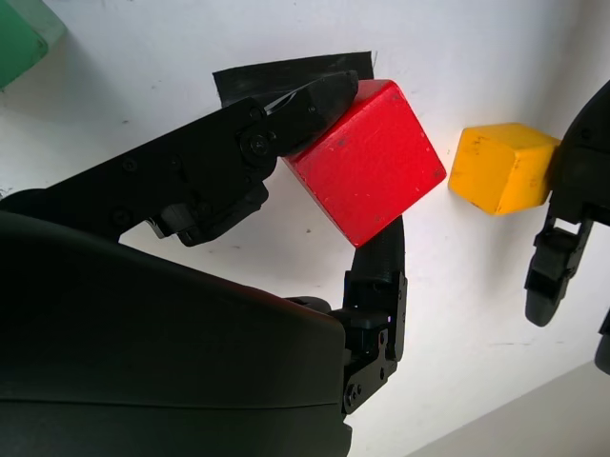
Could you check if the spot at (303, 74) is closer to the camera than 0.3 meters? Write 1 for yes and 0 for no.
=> 1
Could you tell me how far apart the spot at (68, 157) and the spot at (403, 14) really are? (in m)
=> roughly 0.184 meters
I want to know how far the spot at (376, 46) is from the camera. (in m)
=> roughly 0.204 meters
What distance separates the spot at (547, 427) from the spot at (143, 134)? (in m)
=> roughly 1.013 meters
